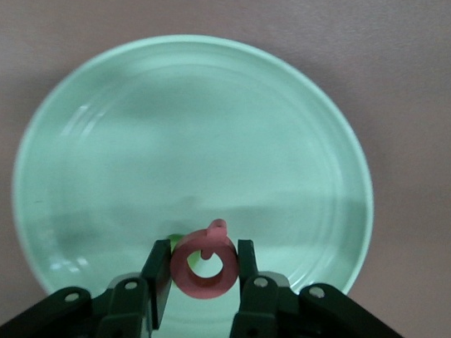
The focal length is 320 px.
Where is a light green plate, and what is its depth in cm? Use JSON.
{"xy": [174, 134], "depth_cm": 18.6}
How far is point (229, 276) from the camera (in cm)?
14.6
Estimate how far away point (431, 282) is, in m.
0.203
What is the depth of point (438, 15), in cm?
16.7
